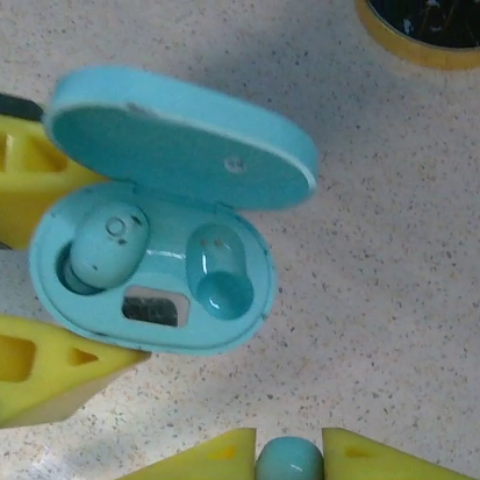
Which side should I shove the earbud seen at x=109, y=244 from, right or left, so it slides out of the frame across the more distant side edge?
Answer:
left
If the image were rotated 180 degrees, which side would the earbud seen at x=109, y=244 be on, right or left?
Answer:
right
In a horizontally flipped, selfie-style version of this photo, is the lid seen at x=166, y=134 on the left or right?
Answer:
right
